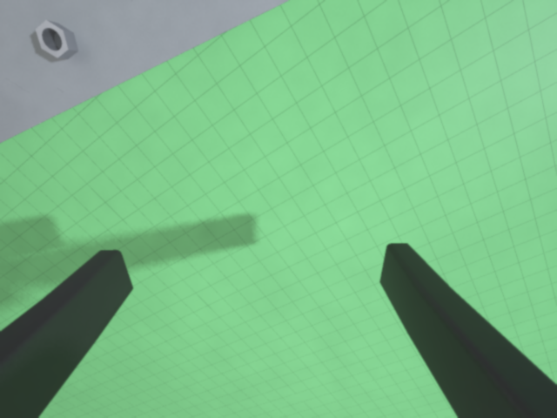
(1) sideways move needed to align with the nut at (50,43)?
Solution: left 3.9 inches
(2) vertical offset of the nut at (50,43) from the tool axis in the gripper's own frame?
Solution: up 3.5 inches
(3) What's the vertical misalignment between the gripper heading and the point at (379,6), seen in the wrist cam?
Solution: up 4.0 inches
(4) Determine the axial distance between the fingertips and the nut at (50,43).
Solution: around 2.3 inches
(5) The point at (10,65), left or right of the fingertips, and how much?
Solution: left 5.0 inches
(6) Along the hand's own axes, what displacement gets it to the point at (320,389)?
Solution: right 2.0 inches; down 7.4 inches; forward 2.2 inches
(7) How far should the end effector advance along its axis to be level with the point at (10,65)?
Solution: around 2.5 inches
